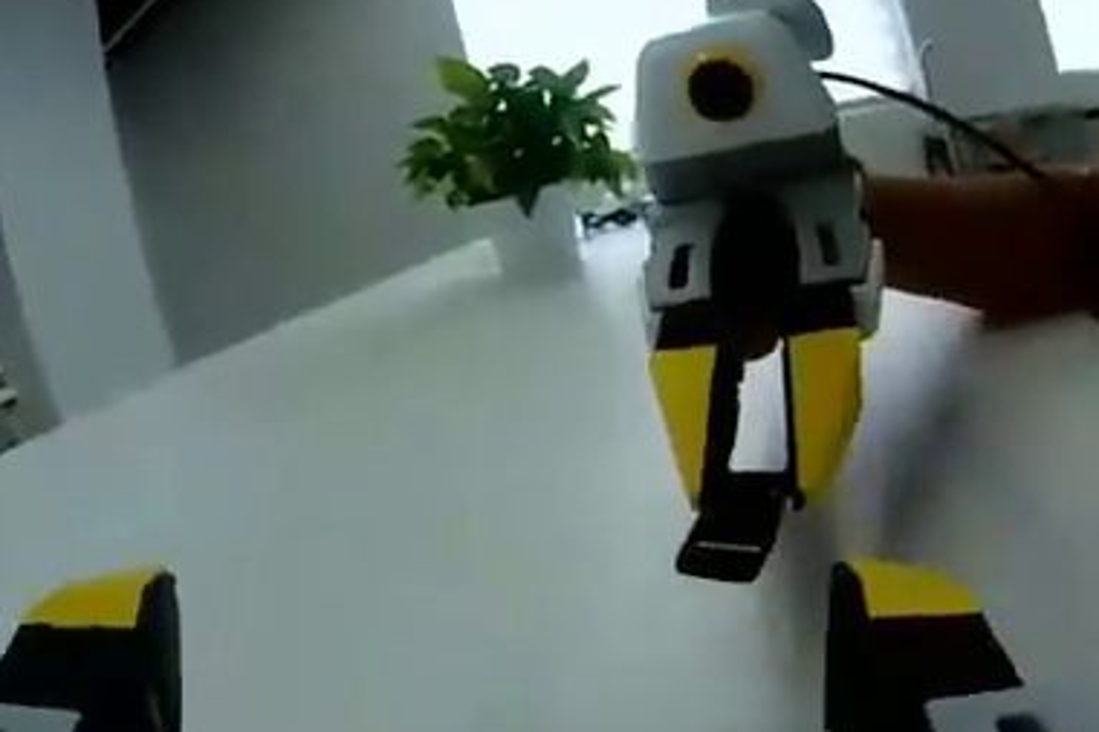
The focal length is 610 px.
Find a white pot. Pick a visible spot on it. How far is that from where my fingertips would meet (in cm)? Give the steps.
Where the fingertips would meet: at (477, 531), depth ≈ 12.4 cm
White pot: at (539, 247), depth ≈ 92.6 cm
Ahead = object depth − fingertip depth = 92.6 − 12.4 = 80.2 cm
Right of the fingertips ≈ 7.9 cm
Down from the fingertips ≈ -12.3 cm
Straight-line distance = √(ahead² + right² + down²) = √(80.2² + 7.9² + (-12.3)²) = 81.5 cm
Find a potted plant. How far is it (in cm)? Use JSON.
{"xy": [522, 137], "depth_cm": 89.2}
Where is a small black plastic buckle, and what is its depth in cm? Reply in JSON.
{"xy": [727, 548], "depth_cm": 12.2}
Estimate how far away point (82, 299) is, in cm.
210.1
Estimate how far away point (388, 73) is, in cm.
255.2
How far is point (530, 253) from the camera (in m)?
0.93
